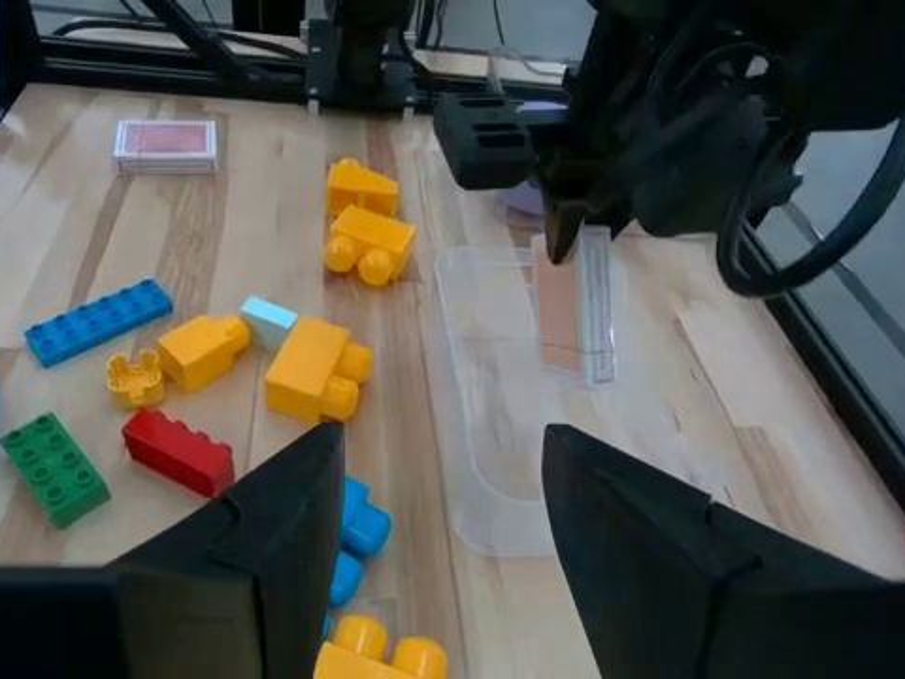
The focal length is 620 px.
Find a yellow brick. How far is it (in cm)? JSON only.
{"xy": [319, 370], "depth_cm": 40.4}
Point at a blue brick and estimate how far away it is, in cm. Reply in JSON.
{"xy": [59, 338], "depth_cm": 42.1}
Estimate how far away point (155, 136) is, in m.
0.590
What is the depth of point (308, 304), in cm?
48.7
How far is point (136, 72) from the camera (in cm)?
67.2
